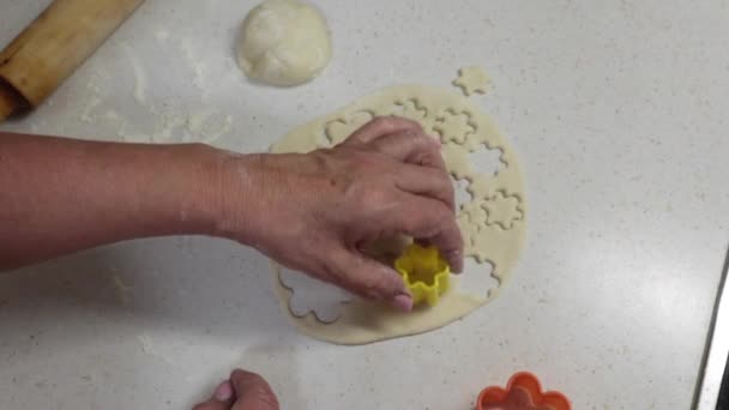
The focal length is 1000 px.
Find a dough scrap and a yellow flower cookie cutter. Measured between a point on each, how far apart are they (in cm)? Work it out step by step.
Dough scrap: pixel (475, 217), depth ~ 72.9 cm
Yellow flower cookie cutter: pixel (423, 273), depth ~ 68.2 cm
Gap in the image plane ~ 5.5 cm
Depth gap = 72.9 - 68.2 = 4.7 cm
Straight-line distance = sqrt(gap in the image plane**2 + depth gap**2) = sqrt(5.5**2 + 4.7**2) = 7.2 cm
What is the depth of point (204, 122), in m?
0.775
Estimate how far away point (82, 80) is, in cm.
78.9
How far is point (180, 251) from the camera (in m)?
0.739
